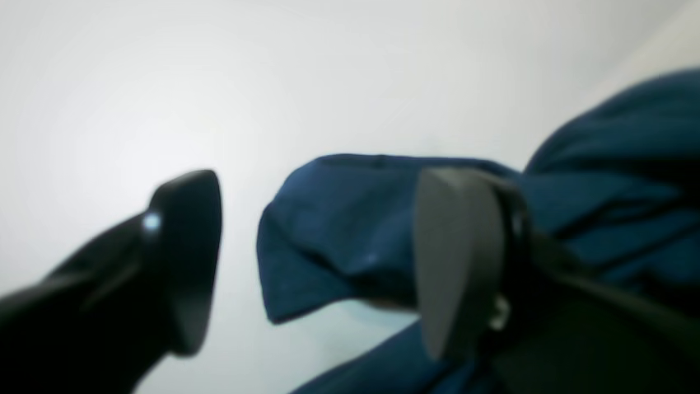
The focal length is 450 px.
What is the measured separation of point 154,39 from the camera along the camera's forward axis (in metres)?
0.257

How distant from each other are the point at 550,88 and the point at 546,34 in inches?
1.48

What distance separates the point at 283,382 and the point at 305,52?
185 mm

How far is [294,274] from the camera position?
0.226 metres

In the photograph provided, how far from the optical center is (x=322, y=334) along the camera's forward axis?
0.740 ft

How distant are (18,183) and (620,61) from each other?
35.4 cm

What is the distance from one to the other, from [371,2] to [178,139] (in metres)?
0.144

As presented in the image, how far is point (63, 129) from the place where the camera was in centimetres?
23.7

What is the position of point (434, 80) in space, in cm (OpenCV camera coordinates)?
(4.9, -6.8, 27.3)

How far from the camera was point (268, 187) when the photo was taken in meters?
0.243

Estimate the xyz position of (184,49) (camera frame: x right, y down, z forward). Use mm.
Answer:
(-96, -84, 258)

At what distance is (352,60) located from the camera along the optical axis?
0.270 meters

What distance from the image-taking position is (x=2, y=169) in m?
0.228

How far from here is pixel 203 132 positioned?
24.7 cm
